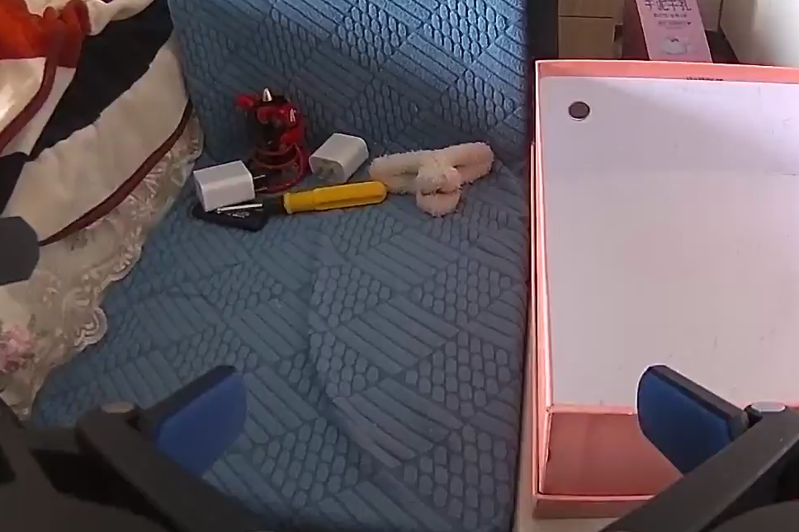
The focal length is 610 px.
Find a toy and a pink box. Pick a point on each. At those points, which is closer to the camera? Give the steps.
Toy: pixel (434, 175), depth ~ 52.9 cm
Pink box: pixel (742, 227), depth ~ 47.4 cm
Compare the depths: 47.4 < 52.9
Closer: pink box
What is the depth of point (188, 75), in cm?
59.7
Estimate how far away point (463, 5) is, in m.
0.508
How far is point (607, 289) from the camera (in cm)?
44.2
